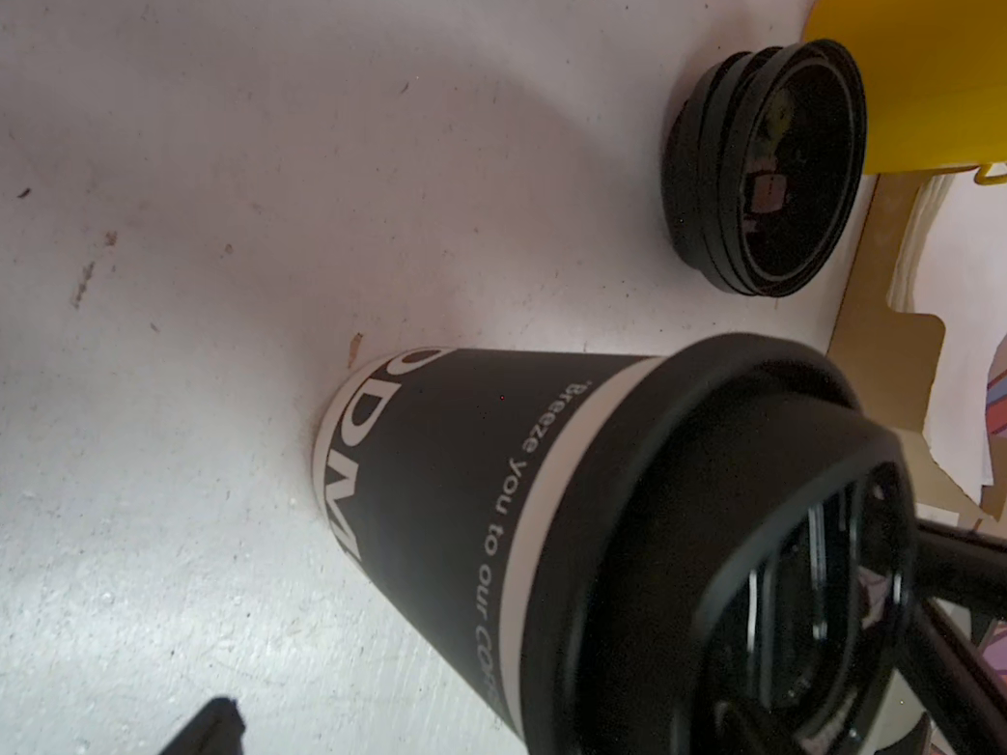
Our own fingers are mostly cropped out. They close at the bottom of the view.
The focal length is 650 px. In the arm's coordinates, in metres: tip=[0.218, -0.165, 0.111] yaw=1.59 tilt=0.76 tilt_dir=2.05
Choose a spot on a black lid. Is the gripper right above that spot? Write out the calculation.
Black lid: pixel (651, 565)
Where the gripper would land: (229, 529)
Error right in the picture ~ 0.022 m
Error up in the picture ~ 0.024 m, ignoring height (the point only appears below the landing spot because of the viewpoint)
Picture right, in the arm's axes = (cos(yaw), sin(yaw)) = (cos(1.59), sin(1.59)) = (-0.019, 1.000)
Picture up, in the arm's axes = (-sin(yaw), cos(yaw)) = (-1.000, -0.019)
Move = error right * picture right + error up * picture up = 0.022 * (-0.019, 1.000) + 0.024 * (-1.000, -0.019) = (-0.024, 0.022) m
Goal = tip + move = (0.218, -0.165) + (-0.024, 0.022) = (0.194, -0.143) m
Length of the move = sqrt((-0.024)**2 + 0.022**2) = 0.033 m
Lined up (within 0.02 m)? 0.033 >= 0.02, so no
